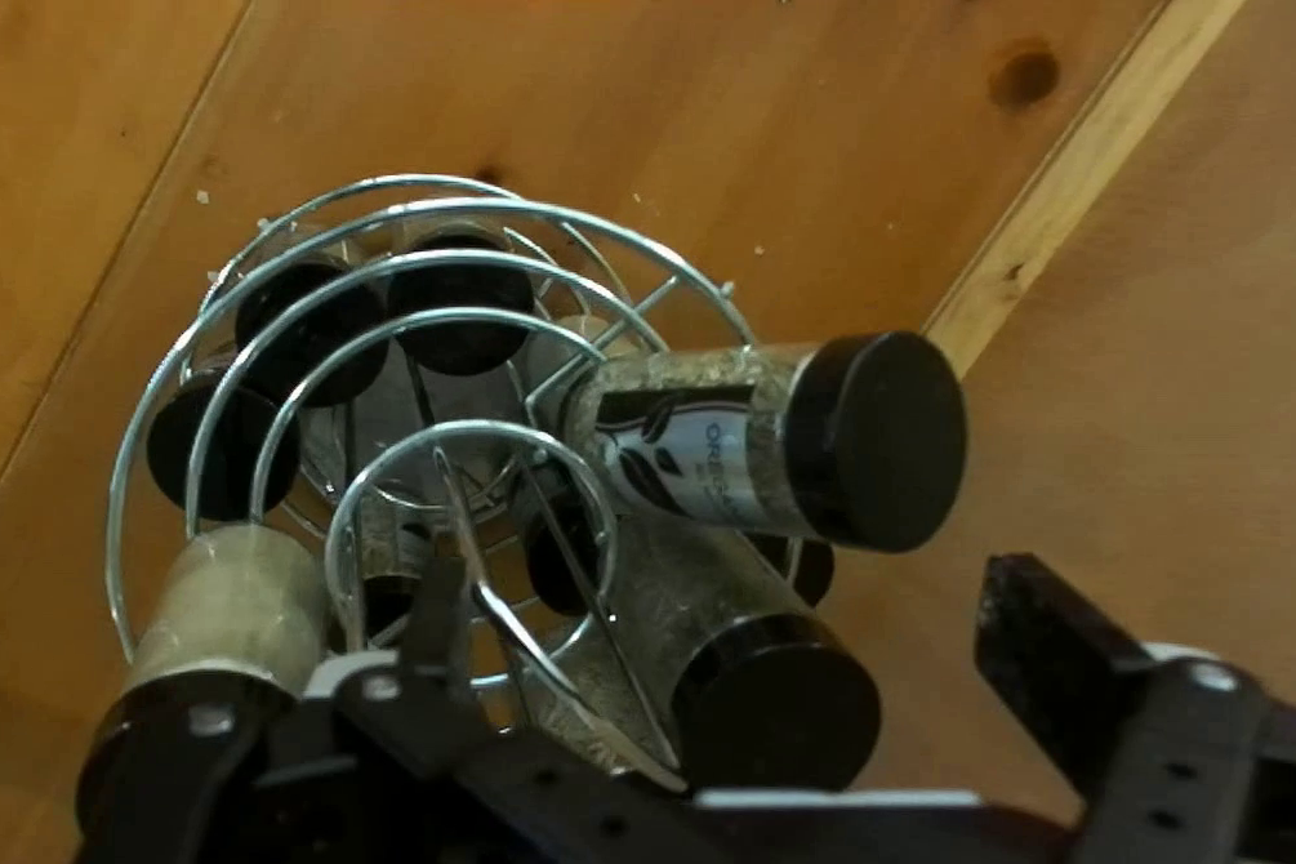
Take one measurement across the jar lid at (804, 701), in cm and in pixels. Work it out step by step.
Physical size ≈ 4.1 cm
Edges: (672, 700), (878, 702)
Size in the image = √((878 − 672)² + (702 − 700)²) = 206 px
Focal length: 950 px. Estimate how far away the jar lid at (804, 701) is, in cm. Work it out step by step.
Depth = focal length × physical size / size in the image = 950 × 4.1 / 206 = 18.9 cm
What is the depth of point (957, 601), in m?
0.332
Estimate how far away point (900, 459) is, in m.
0.171
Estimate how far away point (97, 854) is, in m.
0.085
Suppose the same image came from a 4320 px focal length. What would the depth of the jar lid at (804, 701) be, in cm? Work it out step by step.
Depth = focal length × physical size / size in the image = 4320 × 4.1 / 206 = 86.0 cm
